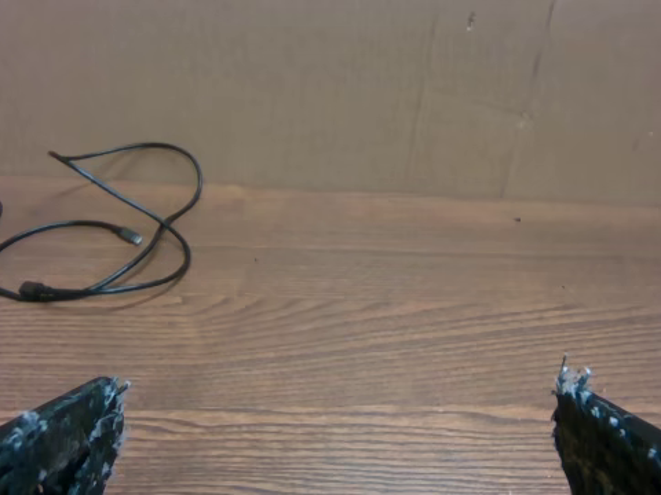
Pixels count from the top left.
Q1. How far is it from the spot at (338,411) over to the brown cardboard wall at (344,83) in centimetres? A rough figure will do.
A1. 41 cm.

Q2. How much further away from here is the brown cardboard wall at (344,83) than the spot at (521,475) in centimetres? A rough figure will do.
A2. 29 cm.

Q3. Of the two, the spot at (170,333) and the spot at (338,411), which is closest to the camera?
A3. The spot at (338,411).

